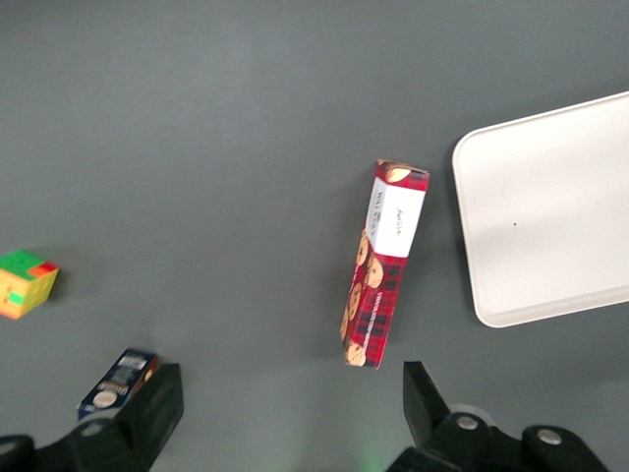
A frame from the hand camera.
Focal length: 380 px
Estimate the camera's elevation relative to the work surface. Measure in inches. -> It's 18.6 inches up.
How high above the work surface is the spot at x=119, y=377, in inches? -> It's 2.1 inches up.
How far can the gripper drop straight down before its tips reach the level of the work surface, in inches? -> The tips are 13.1 inches up.
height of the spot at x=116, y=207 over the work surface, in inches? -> It's 0.0 inches up.
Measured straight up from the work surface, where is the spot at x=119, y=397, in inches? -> It's 3.3 inches up.
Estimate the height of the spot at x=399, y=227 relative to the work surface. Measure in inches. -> Its height is 3.4 inches.
